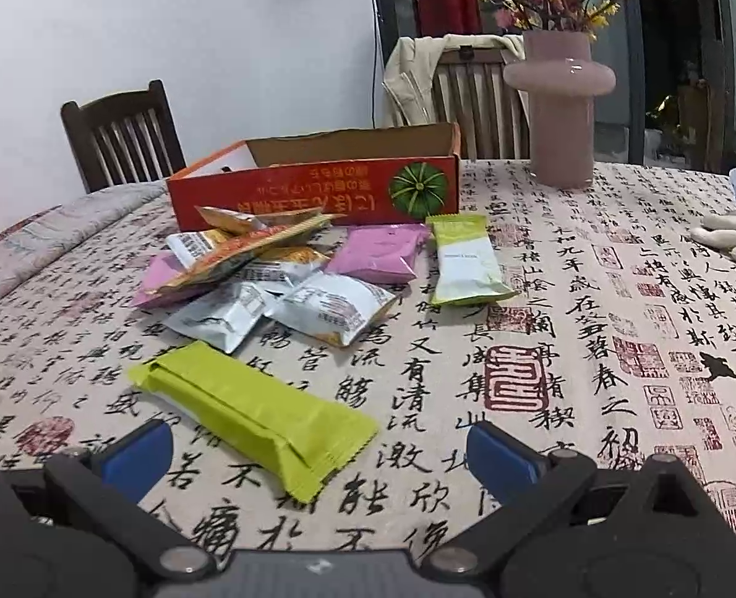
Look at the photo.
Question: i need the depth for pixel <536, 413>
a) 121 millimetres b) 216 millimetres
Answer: b

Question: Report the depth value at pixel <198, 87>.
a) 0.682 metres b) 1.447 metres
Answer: b

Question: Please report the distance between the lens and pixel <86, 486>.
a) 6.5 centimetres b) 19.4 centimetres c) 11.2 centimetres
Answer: a

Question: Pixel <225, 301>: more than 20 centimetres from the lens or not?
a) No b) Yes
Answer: b

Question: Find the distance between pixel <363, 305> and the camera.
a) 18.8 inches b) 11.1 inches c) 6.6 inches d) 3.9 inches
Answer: b

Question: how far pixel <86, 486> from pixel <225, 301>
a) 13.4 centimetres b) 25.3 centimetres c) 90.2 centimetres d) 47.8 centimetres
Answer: b

